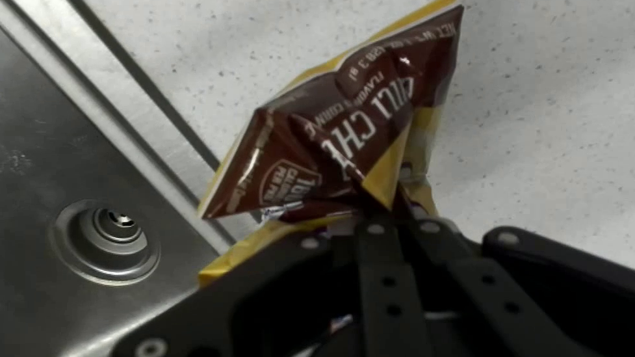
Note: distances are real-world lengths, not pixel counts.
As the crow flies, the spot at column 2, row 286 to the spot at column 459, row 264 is 57.9 centimetres.
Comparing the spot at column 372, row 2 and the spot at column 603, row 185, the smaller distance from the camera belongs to the spot at column 372, row 2.
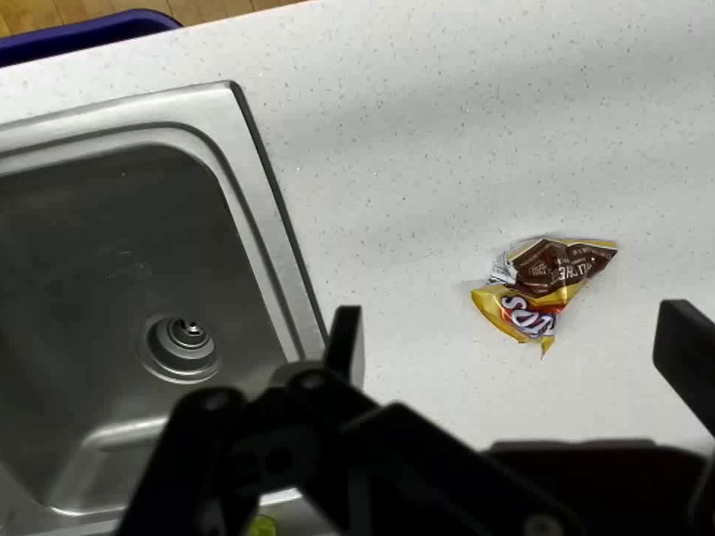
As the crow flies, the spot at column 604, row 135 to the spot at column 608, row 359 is 24.8 centimetres.
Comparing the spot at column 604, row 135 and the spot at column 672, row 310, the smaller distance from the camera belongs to the spot at column 672, row 310.
